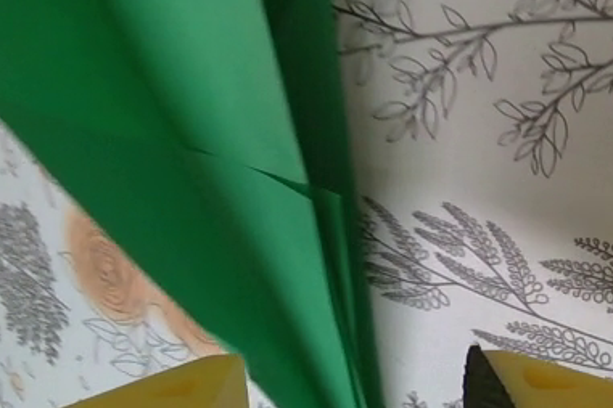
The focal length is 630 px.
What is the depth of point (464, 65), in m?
0.115
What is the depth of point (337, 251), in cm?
12.5
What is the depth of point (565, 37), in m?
0.104
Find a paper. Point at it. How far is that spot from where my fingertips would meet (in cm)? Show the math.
Where the fingertips would meet: at (360, 379), depth ≈ 9.3 cm
Paper: at (156, 52), depth ≈ 12.8 cm
Ahead = object depth − fingertip depth = 12.8 − 9.3 = 3.5 cm
Right of the fingertips ≈ -4.1 cm
Down from the fingertips ≈ -5.4 cm
Straight-line distance = √(ahead² + right² + down²) = √(3.5² + (-4.1)² + (-5.4)²) = 7.6 cm
